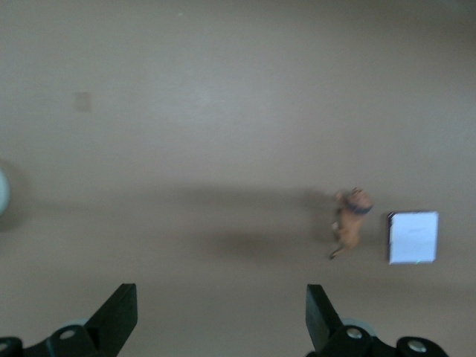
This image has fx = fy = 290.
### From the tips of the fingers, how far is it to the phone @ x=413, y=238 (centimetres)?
~43.1 cm

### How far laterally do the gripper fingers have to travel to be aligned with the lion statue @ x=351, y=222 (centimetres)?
right: 17.4 cm

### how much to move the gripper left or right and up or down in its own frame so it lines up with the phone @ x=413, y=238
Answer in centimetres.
right: 29.7 cm / down: 5.9 cm

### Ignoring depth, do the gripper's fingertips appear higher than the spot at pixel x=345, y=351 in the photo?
yes

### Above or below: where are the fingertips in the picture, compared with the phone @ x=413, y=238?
below

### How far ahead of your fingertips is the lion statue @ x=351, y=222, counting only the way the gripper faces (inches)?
~10.2 in

